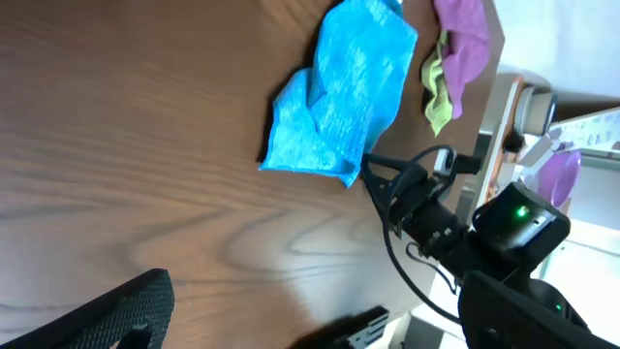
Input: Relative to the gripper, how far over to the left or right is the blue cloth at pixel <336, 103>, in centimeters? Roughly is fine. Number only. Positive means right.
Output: 3
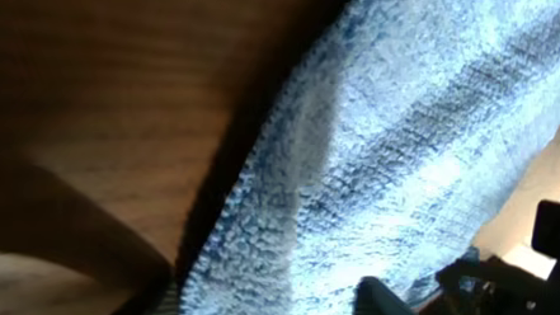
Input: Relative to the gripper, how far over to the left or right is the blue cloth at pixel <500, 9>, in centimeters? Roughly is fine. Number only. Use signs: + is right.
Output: 7
